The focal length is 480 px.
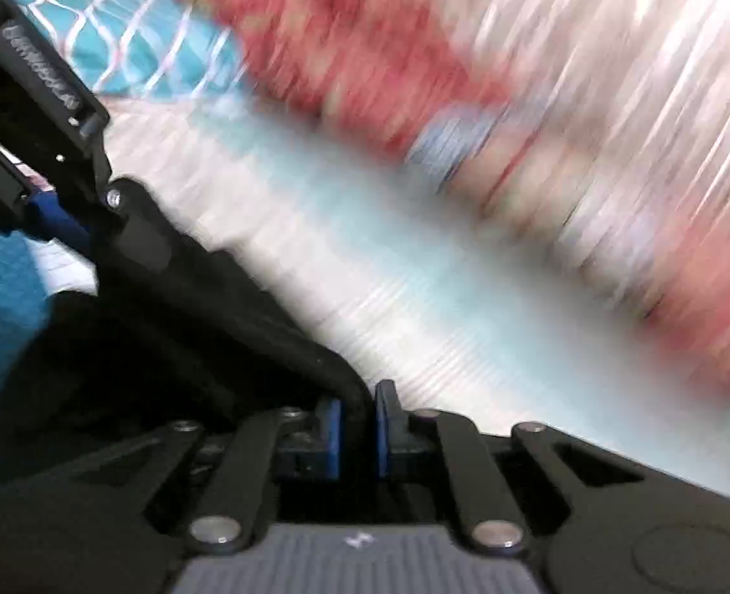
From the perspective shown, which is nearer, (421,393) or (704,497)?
(704,497)

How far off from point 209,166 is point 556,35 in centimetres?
105.9

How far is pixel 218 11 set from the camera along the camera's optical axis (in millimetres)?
858

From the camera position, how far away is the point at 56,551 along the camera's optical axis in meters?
0.046

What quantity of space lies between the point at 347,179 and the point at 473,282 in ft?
0.924

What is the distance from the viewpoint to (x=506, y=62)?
1.220 m

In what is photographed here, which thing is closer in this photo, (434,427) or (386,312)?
(434,427)

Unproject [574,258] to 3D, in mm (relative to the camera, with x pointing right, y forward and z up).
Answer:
(338, 721, 60)

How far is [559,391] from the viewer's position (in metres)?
0.506

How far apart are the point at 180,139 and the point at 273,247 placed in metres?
0.302

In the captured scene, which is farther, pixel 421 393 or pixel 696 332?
pixel 696 332

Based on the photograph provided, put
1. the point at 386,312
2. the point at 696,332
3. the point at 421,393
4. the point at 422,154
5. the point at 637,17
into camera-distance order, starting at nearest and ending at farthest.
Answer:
the point at 421,393 < the point at 386,312 < the point at 696,332 < the point at 422,154 < the point at 637,17

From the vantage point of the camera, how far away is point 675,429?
0.538m

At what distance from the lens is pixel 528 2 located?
1.140m

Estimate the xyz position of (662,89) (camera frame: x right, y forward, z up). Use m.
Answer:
(0.786, 1.001, 0.536)

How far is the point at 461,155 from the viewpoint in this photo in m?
0.792

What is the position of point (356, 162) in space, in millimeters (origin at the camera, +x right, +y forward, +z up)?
(-16, 854, 245)

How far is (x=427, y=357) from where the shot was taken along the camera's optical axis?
0.459 m

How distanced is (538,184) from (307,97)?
45.0cm

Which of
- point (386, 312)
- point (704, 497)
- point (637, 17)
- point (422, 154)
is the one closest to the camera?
point (704, 497)

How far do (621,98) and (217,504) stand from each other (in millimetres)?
1349

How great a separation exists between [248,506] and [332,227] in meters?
0.561

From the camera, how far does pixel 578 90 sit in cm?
112.7
